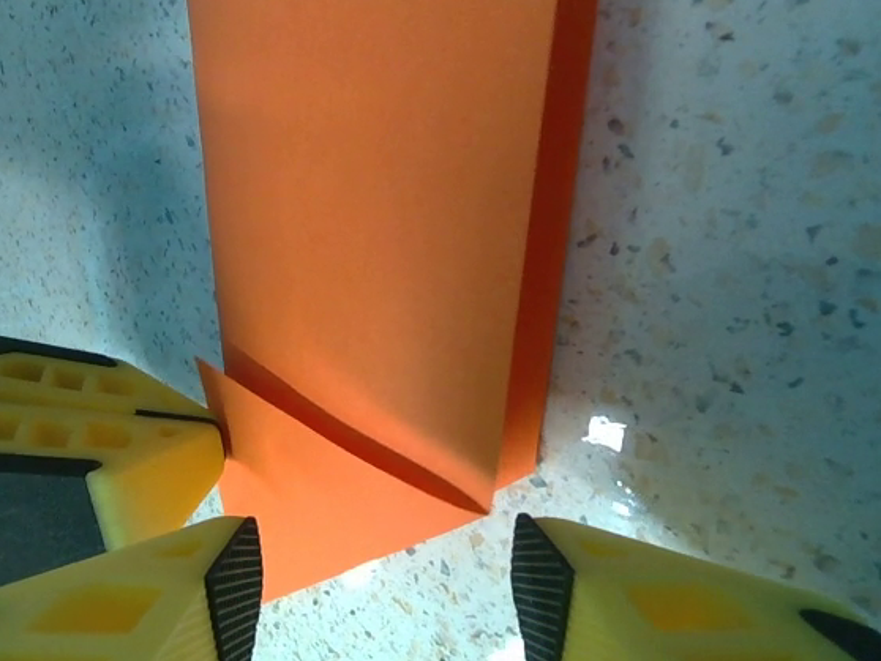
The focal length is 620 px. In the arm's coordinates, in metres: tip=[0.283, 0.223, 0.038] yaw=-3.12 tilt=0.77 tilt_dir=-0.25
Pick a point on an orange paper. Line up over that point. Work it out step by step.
Orange paper: at (392, 78)
Spot straight below the gripper: (485, 480)
Error right in the image: about -0.022 m
Error up in the image: about 0.069 m
Image right, in the arm's axes = (cos(yaw), sin(yaw)) = (cos(-3.12), sin(-3.12)) = (-1.000, -0.022)
Image up, in the arm's axes = (-sin(yaw), cos(yaw)) = (0.022, -1.000)
Move = error right * image right + error up * image up = -0.022 * (-1.000, -0.022) + 0.069 * (0.022, -1.000) = (0.024, -0.069) m
New position = tip + move = (0.283, 0.223) + (0.024, -0.069) = (0.307, 0.154) m
Distance to move = sqrt(0.024^2 + (-0.069)^2) = 0.073 m
Lined up to begin with (within 0.02 m)? 0.073 >= 0.02, so no
